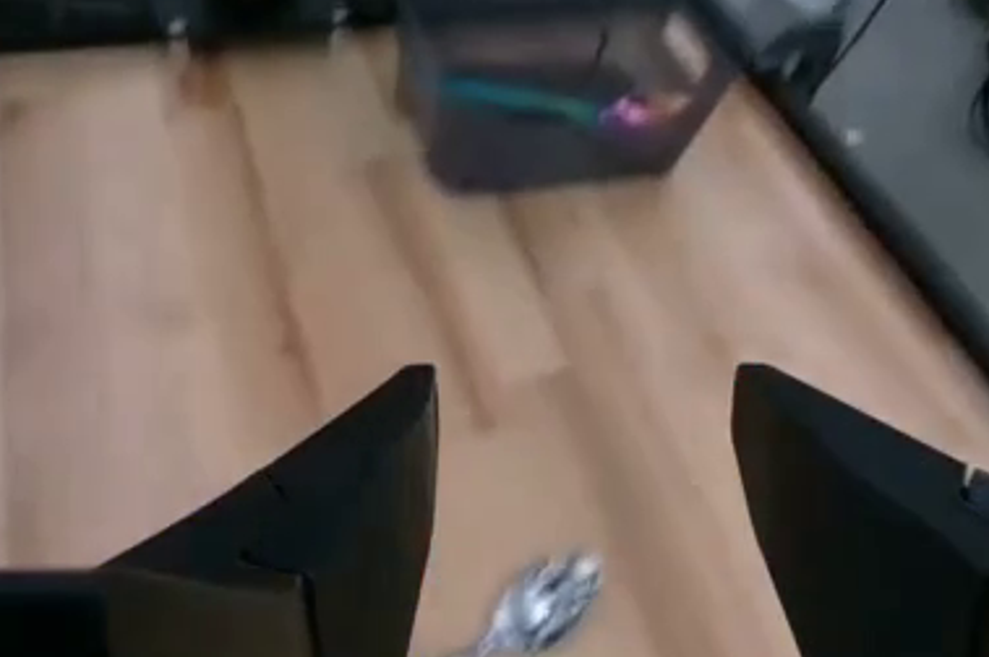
Q: how far are the fingertips from the silver spoon at [544, 600] (millimeters)? 286
